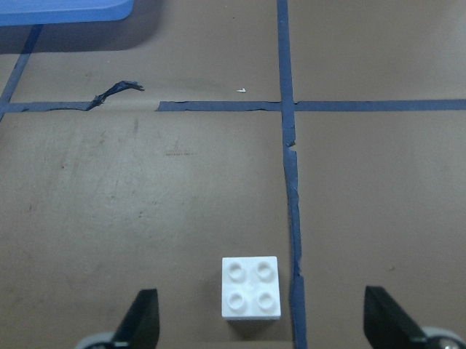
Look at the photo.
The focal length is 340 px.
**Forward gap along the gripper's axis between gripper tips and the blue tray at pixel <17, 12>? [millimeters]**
153mm

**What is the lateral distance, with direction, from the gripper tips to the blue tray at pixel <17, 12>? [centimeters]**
20.2cm left

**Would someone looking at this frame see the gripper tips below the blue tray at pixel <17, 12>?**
yes

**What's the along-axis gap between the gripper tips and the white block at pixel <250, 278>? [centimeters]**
2.8cm

